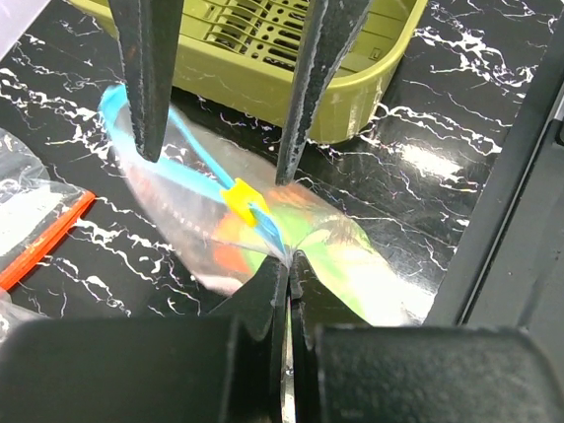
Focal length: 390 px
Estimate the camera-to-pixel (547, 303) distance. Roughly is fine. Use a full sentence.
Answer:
In camera coordinates, pixel (547, 303) has a depth of 41 cm.
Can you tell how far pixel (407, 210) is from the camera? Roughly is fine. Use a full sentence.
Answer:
Looking through the camera, pixel (407, 210) is about 46 cm away.
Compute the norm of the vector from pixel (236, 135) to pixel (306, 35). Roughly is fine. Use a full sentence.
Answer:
The distance from pixel (236, 135) to pixel (306, 35) is 41 cm.
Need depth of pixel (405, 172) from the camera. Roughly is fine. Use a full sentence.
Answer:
The estimated depth of pixel (405, 172) from the camera is 47 cm.
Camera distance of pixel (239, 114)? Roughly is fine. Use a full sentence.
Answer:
The depth of pixel (239, 114) is 52 cm.
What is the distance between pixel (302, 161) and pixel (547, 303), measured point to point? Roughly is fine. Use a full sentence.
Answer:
Going straight from pixel (302, 161) to pixel (547, 303) covers 32 cm.
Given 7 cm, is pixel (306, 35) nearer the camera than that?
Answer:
No
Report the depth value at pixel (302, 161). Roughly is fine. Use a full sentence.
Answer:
Pixel (302, 161) lies at roughly 49 cm from the camera.
